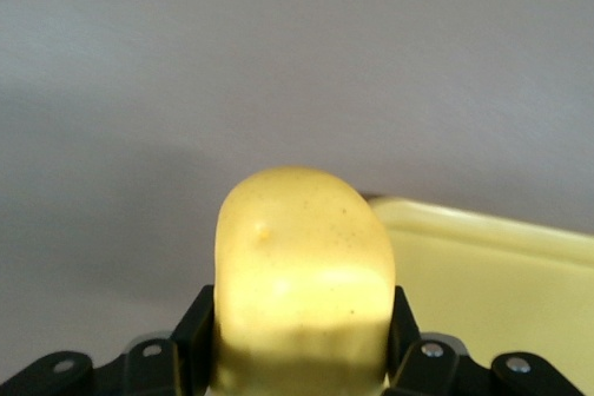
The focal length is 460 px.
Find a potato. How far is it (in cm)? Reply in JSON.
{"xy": [302, 281], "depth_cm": 11.6}
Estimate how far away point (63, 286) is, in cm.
27.9
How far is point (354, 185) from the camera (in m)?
0.290
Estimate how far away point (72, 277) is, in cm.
27.9
